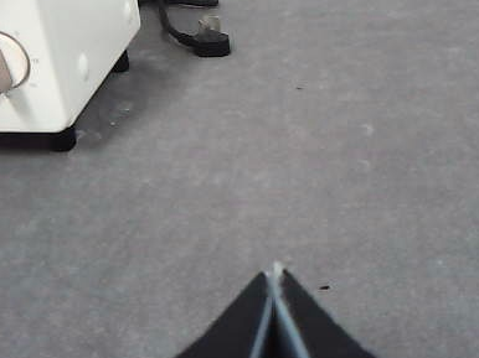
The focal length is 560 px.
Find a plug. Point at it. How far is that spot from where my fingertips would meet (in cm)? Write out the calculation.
Where the fingertips would meet: at (277, 284), depth: about 13.4 cm
Plug: at (211, 42), depth: about 55.2 cm
Forward = object depth - fingertip depth = 55.2 - 13.4 = 41.8 cm
Right of the fingertips: about -6.6 cm
Down from the fingertips: about -15.8 cm
Total distance = sqrt(forward^2 + right^2 + down^2) = sqrt(41.8^2 + (-6.6)^2 + (-15.8)^2) = 45.2 cm
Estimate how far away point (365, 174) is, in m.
0.378
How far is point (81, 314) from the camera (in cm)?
27.8
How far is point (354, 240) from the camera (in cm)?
32.1
